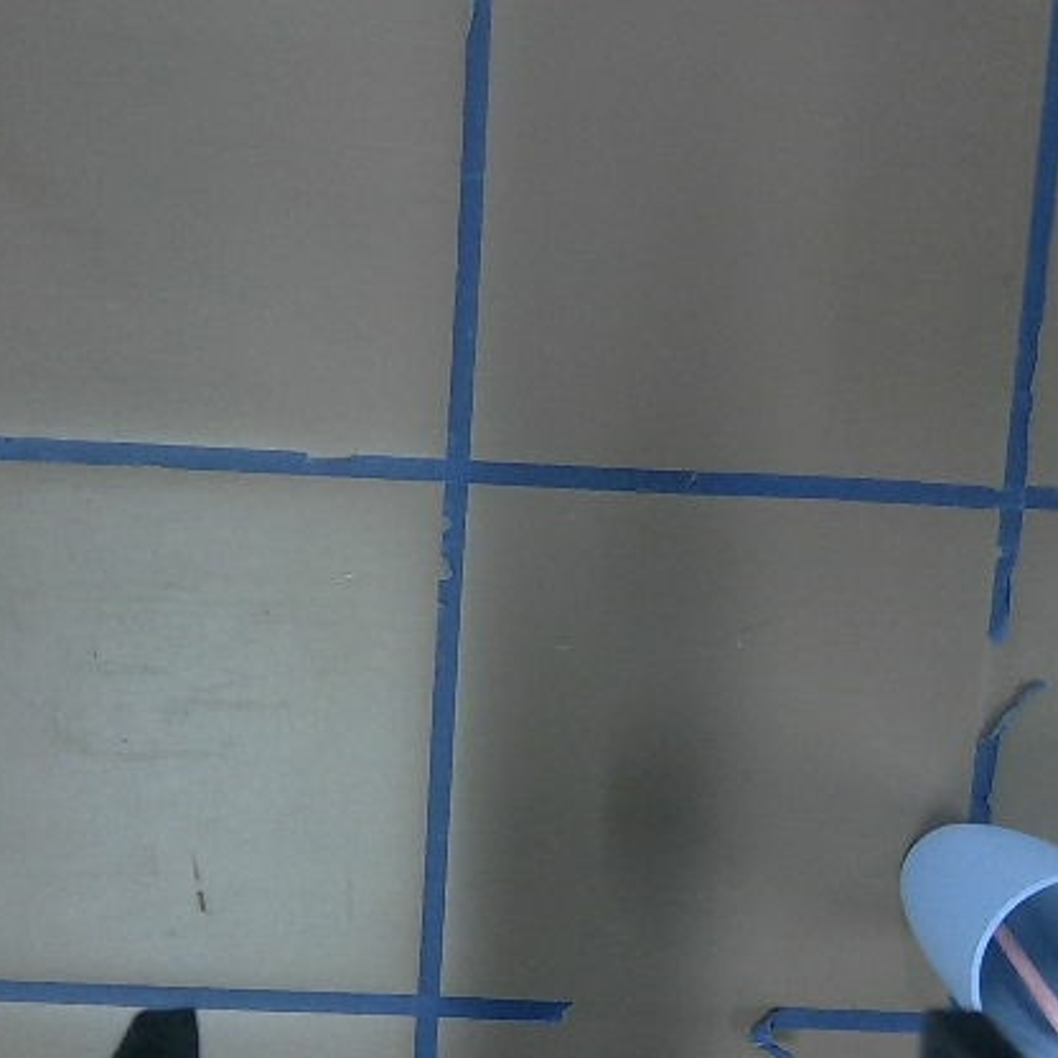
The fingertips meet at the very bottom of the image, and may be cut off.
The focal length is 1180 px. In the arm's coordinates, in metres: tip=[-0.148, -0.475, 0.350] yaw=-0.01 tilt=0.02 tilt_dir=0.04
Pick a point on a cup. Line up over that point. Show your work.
Cup: pixel (1049, 947)
Where the gripper would land: (472, 661)
Gap right in the picture ≈ 0.242 m
Gap up in the picture ≈ -0.121 m
Picture right, in the arm's axes = (cos(yaw), sin(yaw)) = (cos(-0.01), sin(-0.01)) = (1.000, -0.010)
Picture up, in the arm's axes = (-sin(yaw), cos(yaw)) = (0.010, 1.000)
Move = gap right × picture right + gap up × picture up = 0.242 × (1.000, -0.010) + (-0.121) × (0.010, 1.000) = (0.241, -0.123) m
Target = tip + move = (-0.148, -0.475) + (0.241, -0.123) = (0.093, -0.598) m
Distance to move = √(0.241² + (-0.123)²) = 0.271 m
Already lined up (within 0.02 m)? 0.271 ≥ 0.02, so no
